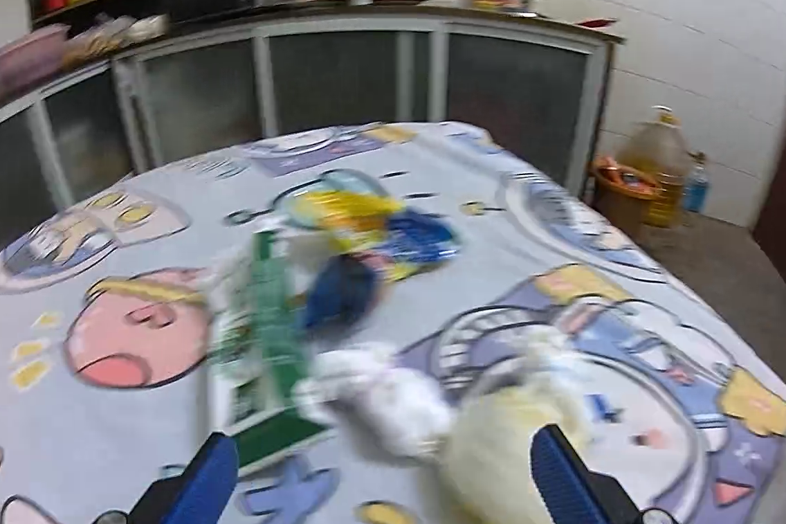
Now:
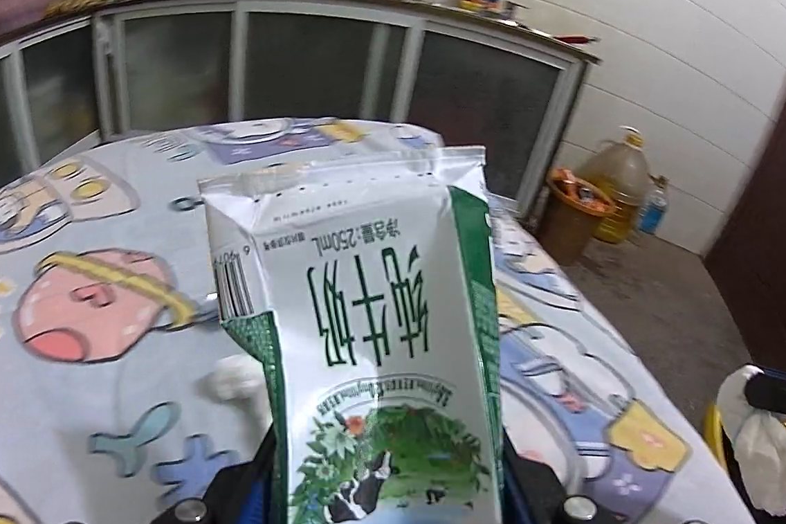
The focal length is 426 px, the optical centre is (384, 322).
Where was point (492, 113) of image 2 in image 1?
[528, 108]
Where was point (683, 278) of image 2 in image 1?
[734, 253]
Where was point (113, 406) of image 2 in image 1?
[184, 431]
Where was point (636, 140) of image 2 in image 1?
[670, 118]
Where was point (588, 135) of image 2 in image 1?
[622, 119]
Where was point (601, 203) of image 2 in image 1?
[647, 186]
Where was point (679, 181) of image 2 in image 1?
[716, 154]
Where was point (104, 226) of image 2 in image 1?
[154, 248]
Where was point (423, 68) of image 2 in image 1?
[452, 70]
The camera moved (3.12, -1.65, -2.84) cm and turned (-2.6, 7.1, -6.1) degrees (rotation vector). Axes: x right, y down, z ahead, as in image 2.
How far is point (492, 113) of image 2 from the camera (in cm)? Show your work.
In image 1: (528, 108)
Lens distortion: too large to triangulate
Depth ≈ 117.2 cm
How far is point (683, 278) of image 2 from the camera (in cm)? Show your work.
In image 1: (734, 253)
Lens distortion: too large to triangulate
Depth ≈ 160.7 cm
